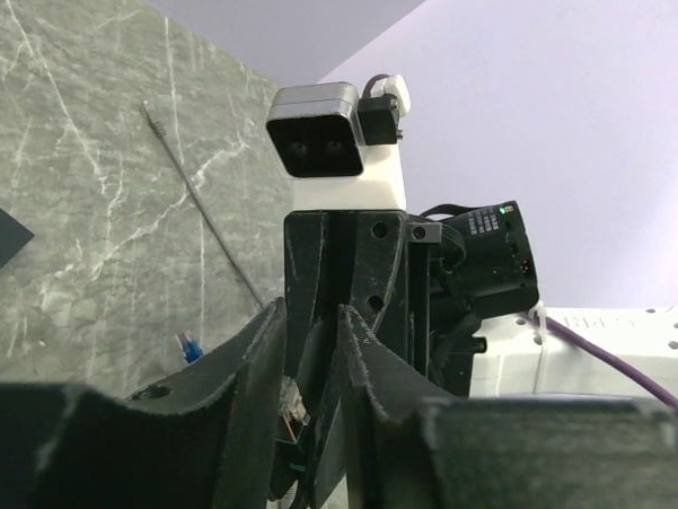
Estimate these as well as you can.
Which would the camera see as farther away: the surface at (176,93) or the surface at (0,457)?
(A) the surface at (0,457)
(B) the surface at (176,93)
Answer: B
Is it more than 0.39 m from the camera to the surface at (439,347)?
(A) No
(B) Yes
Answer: A
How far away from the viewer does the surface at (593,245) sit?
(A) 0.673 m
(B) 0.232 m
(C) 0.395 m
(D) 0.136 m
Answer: A
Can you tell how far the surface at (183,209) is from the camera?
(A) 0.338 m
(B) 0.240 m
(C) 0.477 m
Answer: C
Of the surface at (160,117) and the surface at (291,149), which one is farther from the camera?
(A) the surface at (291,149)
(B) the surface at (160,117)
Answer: B
